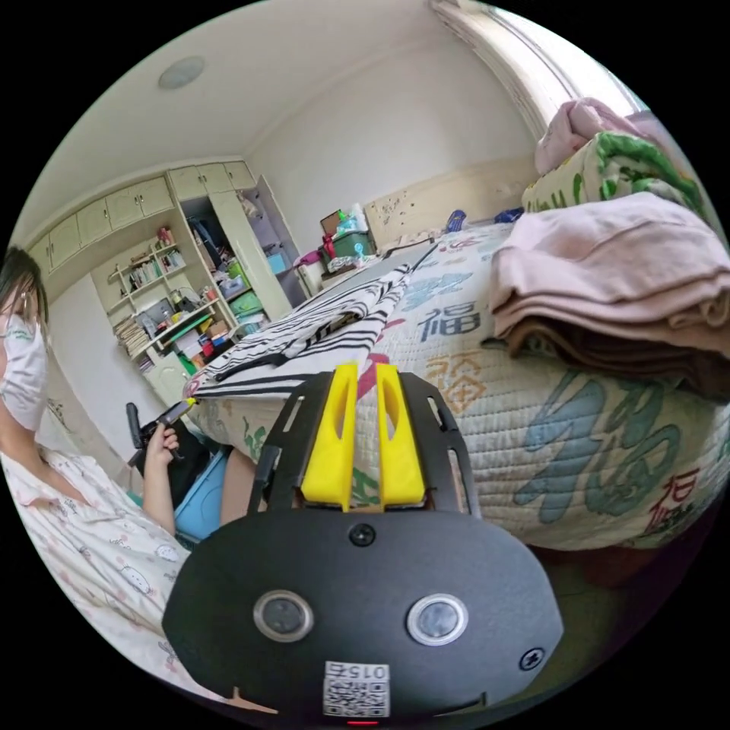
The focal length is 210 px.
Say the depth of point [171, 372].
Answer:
289.4 cm
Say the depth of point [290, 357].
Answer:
73.7 cm
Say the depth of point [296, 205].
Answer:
407.5 cm
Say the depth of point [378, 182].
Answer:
331.4 cm
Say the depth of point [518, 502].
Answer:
27.3 cm
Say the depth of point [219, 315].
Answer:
387.0 cm
